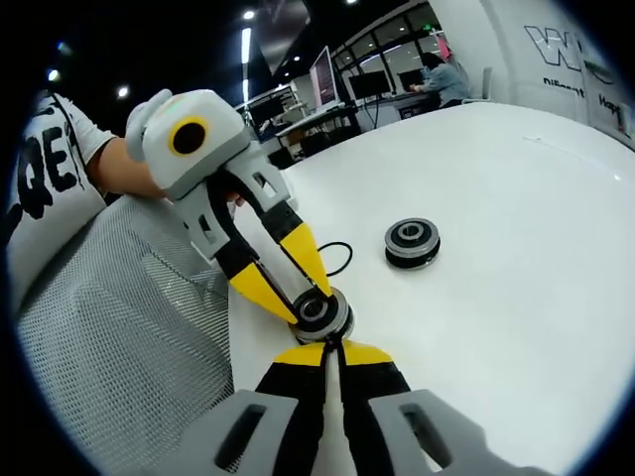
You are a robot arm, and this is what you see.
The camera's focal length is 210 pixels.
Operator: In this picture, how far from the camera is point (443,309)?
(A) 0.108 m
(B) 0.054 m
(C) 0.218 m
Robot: (A)
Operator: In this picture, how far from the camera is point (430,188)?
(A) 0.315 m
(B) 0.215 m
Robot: (B)
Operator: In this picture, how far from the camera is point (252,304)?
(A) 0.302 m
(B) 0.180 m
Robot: (B)
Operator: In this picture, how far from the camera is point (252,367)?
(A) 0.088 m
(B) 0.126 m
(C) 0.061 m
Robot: (B)
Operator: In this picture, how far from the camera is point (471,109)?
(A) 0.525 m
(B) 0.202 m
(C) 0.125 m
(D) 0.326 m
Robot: (A)
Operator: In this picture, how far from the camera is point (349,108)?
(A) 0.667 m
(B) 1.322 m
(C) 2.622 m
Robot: (A)
